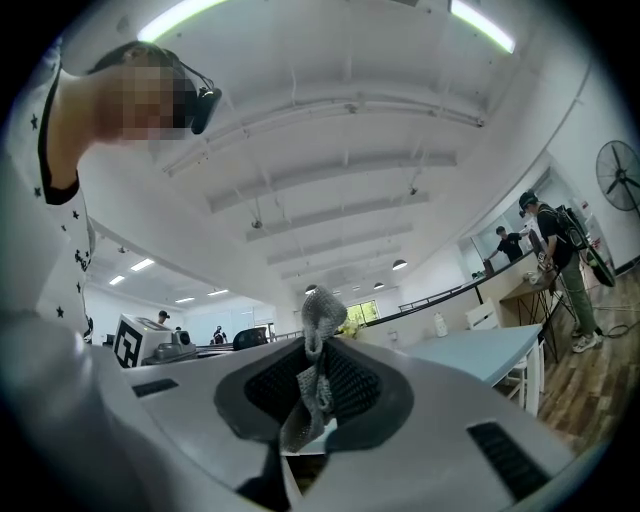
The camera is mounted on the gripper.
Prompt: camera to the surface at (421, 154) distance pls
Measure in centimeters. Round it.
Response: It's about 250cm away.

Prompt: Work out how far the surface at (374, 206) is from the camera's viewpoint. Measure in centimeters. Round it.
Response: Depth: 390cm.

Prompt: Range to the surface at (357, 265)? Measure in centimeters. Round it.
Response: It's roughly 669cm from the lens.

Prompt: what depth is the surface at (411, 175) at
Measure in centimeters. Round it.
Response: Its depth is about 307cm.

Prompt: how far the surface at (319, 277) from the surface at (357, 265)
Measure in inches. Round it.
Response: It's about 71in.

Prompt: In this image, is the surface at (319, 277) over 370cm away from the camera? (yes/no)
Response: Yes

